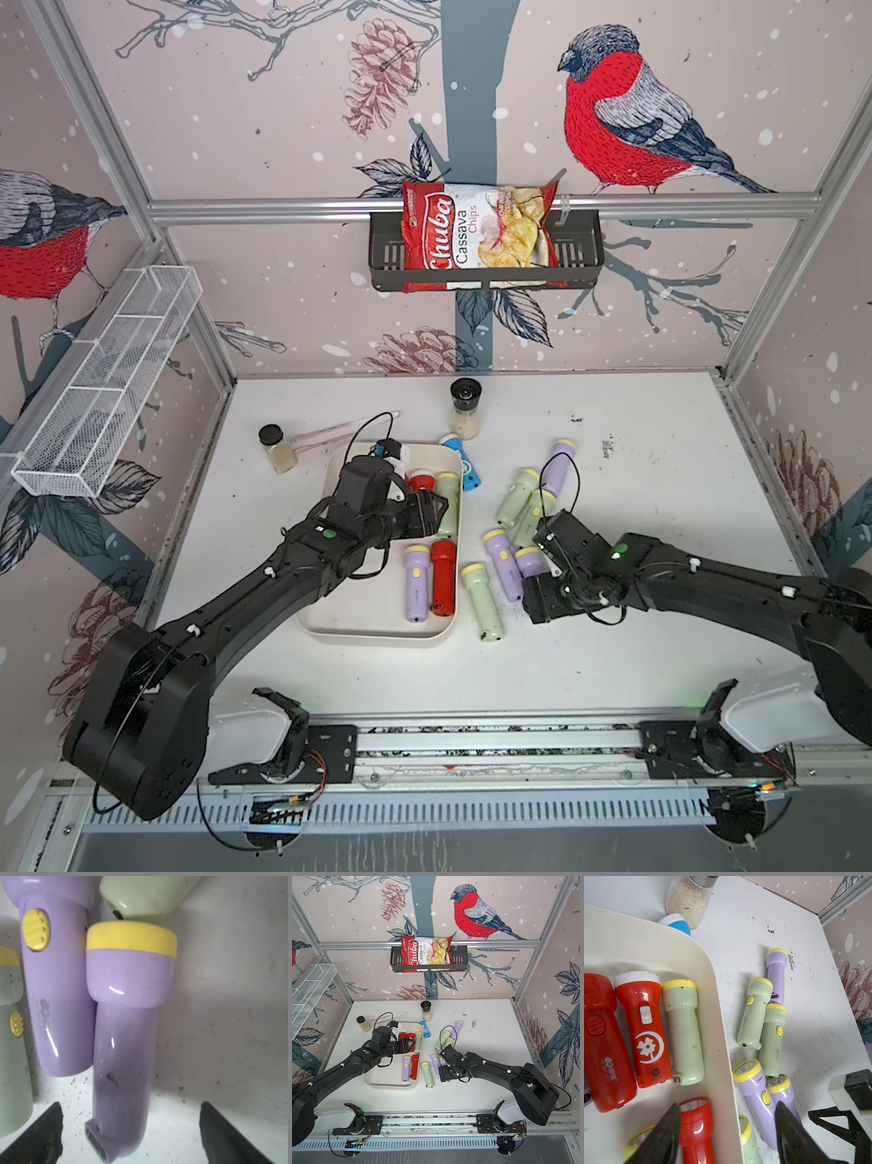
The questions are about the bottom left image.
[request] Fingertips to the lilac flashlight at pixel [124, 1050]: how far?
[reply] Estimated at 3.7 cm.
